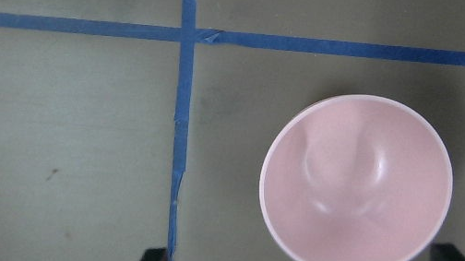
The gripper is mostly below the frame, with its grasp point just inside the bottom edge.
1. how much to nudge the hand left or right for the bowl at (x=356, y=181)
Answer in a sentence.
Seen from the wrist camera, the bowl is offset from the fingertips by 55 mm to the right.
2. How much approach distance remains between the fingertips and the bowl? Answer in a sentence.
Ignoring sideways offset, the bowl is ahead of the fingertips along the approach axis by 159 mm.
